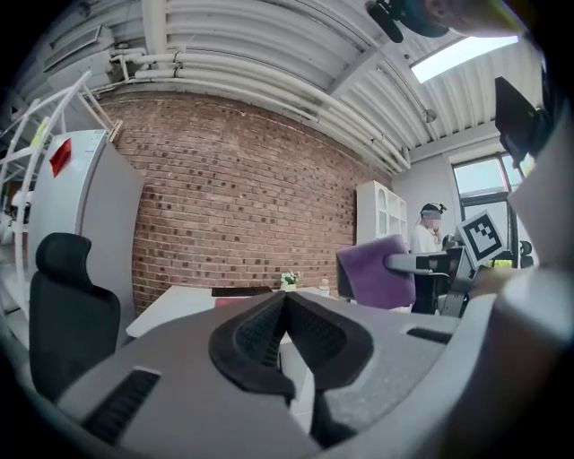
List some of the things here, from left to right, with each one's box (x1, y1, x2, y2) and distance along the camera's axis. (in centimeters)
- red paper: [214, 297, 245, 307]; 76.0 cm
- potted plant: [281, 272, 301, 291]; 100.0 cm
- white shelf cabinet: [356, 181, 407, 244]; 136.6 cm

